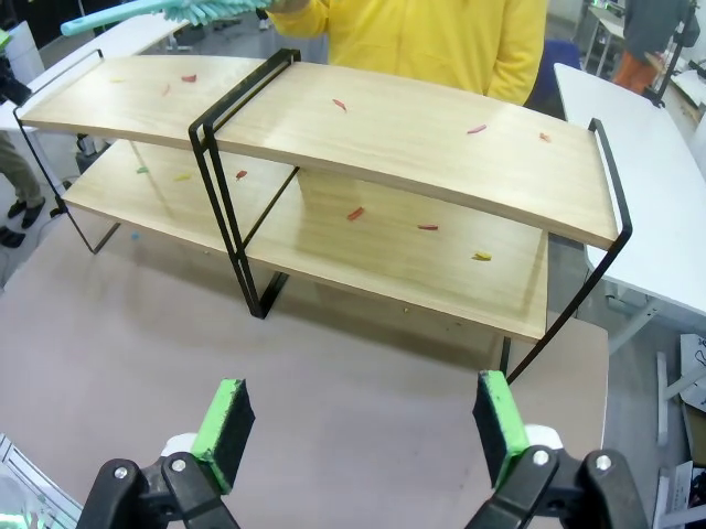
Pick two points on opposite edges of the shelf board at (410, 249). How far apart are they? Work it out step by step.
Physical size: about 39.4 cm
Edge pixels: (272, 210), (546, 288)
Size in the image = sqrt((546 - 272)^2 + (288 - 210)^2) = 285 px
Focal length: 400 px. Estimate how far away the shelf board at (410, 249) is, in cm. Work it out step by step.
Distance from the camera = focal length * physical size / size in the image = 400 * 39.4 / 285 = 55.3 cm
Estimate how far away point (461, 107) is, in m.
0.411
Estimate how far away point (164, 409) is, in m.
0.537
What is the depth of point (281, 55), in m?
0.451
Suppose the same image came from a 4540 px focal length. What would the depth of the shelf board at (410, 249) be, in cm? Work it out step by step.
Distance from the camera = focal length * physical size / size in the image = 4540 * 39.4 / 285 = 627.6 cm
